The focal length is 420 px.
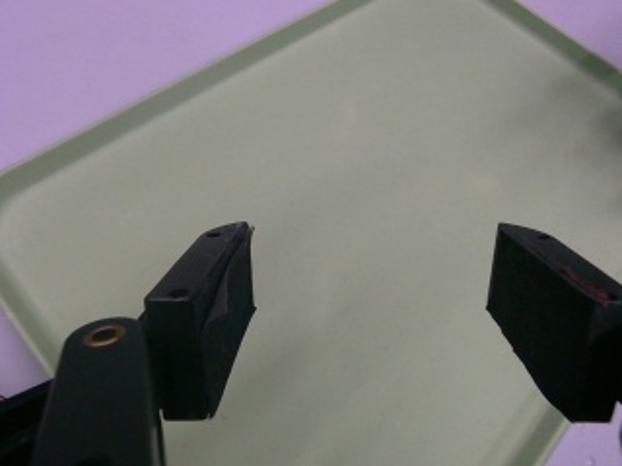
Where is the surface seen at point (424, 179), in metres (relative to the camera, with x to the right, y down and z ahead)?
(0.083, -0.039, 0.303)

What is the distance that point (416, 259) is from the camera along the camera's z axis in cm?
28.0

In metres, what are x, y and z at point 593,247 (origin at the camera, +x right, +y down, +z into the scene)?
(0.204, 0.010, 0.292)

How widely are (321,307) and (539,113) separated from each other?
24.2cm

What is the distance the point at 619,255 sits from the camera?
11.43 inches

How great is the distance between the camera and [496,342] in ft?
0.859

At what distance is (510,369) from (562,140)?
0.627ft

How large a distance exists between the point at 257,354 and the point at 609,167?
302 millimetres

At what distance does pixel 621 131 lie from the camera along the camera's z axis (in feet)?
1.096

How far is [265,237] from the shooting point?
0.275 metres

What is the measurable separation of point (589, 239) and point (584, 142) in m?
0.087

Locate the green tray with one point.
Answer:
(358,154)

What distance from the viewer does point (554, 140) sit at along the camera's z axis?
32.6 centimetres

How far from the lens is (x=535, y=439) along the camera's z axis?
234 mm

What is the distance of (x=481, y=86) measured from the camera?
337 mm
